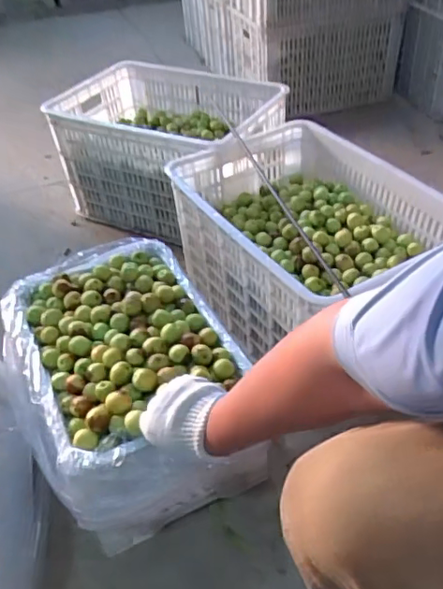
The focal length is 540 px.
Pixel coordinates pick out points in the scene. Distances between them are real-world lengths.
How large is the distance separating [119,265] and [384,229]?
50.1 centimetres

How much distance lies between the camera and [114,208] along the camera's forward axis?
1.446 meters

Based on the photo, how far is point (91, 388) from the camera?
746 mm

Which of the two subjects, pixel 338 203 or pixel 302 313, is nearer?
pixel 302 313

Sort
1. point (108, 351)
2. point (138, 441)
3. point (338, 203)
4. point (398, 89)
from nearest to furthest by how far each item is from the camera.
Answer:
point (138, 441), point (108, 351), point (338, 203), point (398, 89)

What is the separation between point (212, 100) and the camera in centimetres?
144.6

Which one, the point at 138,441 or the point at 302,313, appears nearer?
the point at 138,441

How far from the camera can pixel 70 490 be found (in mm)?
674

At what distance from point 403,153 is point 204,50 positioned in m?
1.247

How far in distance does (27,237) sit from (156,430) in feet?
3.389

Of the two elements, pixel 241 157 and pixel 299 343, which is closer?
pixel 299 343

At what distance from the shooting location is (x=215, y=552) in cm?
81.2

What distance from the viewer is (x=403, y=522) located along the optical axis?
1.059 feet

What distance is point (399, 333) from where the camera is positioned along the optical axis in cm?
32.3

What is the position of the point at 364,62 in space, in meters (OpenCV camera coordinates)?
(0.530, -0.859, 2.037)

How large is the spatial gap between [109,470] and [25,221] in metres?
1.025

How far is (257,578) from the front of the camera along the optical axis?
782 mm

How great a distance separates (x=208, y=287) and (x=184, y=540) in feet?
1.702

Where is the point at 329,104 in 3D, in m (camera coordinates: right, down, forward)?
(0.406, -0.716, 2.071)

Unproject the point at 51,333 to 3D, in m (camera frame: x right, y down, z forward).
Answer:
(-0.264, 0.061, 0.852)

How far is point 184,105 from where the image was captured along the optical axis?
1.553 m

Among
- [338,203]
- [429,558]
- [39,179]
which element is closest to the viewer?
[429,558]

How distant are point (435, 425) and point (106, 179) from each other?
3.838ft
